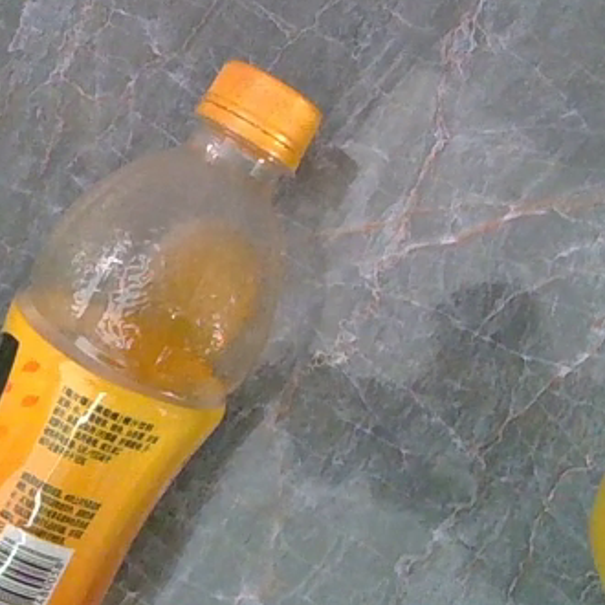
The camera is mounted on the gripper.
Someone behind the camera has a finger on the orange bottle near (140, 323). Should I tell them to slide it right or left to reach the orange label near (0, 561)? left
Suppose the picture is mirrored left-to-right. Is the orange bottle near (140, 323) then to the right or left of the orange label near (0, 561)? left
